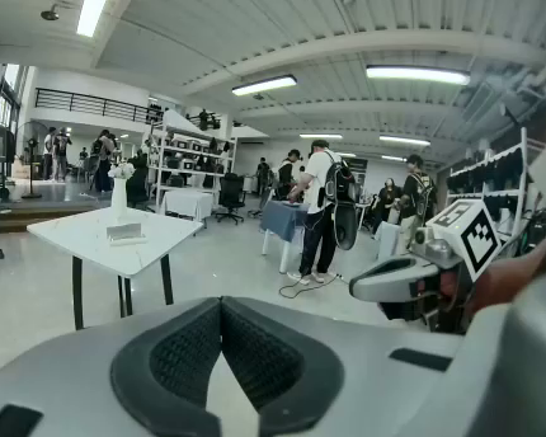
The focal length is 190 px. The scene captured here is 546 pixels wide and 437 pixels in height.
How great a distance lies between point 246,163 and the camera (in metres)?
5.701

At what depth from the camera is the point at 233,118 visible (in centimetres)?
480.7

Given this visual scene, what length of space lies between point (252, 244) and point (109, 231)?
8.385 ft

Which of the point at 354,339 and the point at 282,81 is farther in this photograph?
the point at 282,81

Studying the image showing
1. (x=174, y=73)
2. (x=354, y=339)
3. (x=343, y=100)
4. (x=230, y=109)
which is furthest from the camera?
(x=230, y=109)

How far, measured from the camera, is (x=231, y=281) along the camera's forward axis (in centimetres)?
198.3

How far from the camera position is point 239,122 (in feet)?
16.141

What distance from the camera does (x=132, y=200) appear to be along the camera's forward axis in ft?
9.260

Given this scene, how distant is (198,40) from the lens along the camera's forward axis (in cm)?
187.3

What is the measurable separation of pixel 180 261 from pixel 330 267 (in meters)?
2.064

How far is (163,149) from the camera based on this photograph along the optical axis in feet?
9.850

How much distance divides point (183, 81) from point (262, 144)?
9.523 feet

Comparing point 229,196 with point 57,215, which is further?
point 229,196

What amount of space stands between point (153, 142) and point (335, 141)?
17.217ft

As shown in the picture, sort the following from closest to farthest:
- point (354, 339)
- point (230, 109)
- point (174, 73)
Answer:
point (354, 339), point (174, 73), point (230, 109)

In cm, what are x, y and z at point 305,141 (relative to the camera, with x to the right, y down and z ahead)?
(98.8, -217.3, 537.1)

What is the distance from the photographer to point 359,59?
2209mm

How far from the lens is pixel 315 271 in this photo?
94.30 inches

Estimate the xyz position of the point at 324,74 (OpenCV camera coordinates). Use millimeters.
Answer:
(986, -2353, 2794)

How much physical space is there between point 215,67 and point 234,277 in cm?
341.3

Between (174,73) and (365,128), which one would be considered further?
(365,128)

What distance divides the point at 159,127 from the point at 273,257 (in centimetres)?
329.2

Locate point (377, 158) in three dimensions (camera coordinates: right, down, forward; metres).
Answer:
(3.304, -1.788, 5.737)
